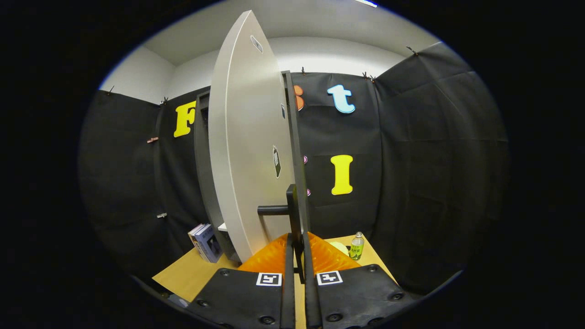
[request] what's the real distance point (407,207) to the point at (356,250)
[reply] 489 mm.
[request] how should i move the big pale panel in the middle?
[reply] hold its dark handle and swing it gently
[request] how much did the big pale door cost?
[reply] can't tell from the photo
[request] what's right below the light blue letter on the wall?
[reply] a yellow letter i
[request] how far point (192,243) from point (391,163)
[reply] 1708 mm.
